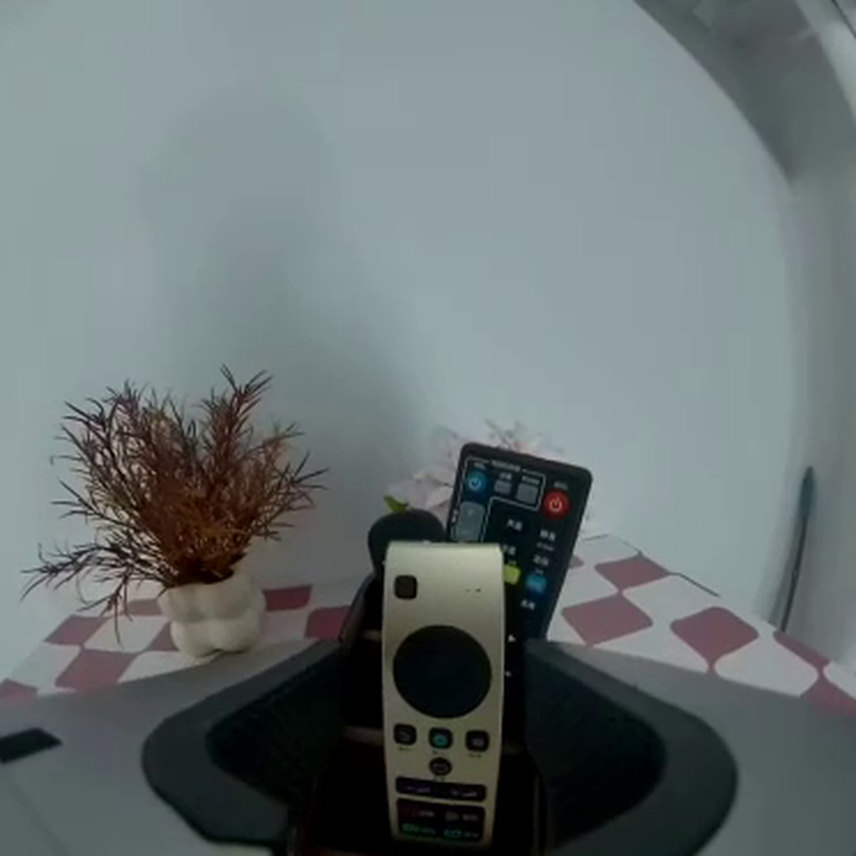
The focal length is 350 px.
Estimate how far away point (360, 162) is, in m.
0.324
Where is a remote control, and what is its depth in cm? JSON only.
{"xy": [442, 682], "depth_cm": 9.2}
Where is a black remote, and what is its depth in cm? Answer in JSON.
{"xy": [523, 516], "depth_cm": 11.9}
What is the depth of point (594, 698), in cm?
6.0
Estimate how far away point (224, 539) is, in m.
0.284
